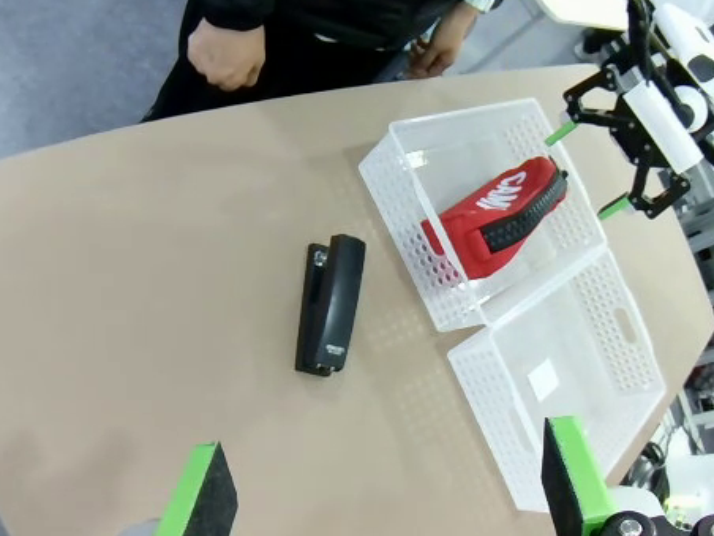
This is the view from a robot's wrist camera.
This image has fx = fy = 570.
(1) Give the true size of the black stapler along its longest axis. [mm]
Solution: 118 mm
